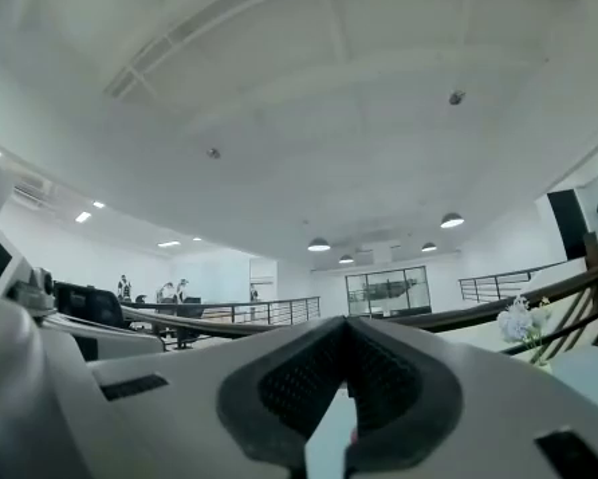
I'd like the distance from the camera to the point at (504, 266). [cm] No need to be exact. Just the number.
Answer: 338
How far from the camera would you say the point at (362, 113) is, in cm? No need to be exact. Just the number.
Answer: 256
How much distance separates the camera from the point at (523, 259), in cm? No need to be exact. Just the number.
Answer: 270
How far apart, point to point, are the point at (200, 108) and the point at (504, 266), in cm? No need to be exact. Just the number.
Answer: 701
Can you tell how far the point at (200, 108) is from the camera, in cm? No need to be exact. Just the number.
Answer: 255
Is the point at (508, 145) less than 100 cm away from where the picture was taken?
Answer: no
